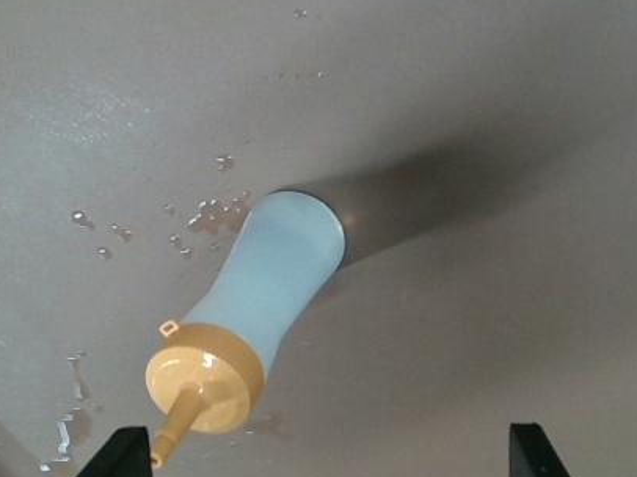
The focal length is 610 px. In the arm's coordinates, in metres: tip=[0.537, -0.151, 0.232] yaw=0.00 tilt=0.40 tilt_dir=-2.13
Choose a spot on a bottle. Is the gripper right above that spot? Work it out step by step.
Bottle: at (259, 287)
Going straight down, the gripper lands at: (435, 139)
Gap right in the picture ≈ -0.080 m
Gap up in the picture ≈ -0.052 m
Picture right, in the arm's axes = (cos(yaw), sin(yaw)) = (cos(0.00), sin(0.00)) = (1.000, 0.000)
Picture up, in the arm's axes = (-sin(yaw), cos(yaw)) = (0.000, 1.000)
Move = gap right × picture right + gap up × picture up = -0.080 × (1.000, 0.000) + (-0.052) × (0.000, 1.000) = (-0.080, -0.052) m
New position = tip + move = (0.537, -0.151) + (-0.080, -0.052) = (0.457, -0.203) m
Length of the move = √((-0.080)² + (-0.052)²) = 0.095 m
Lined up (within 0.02 m)? 0.095 ≥ 0.02, so no
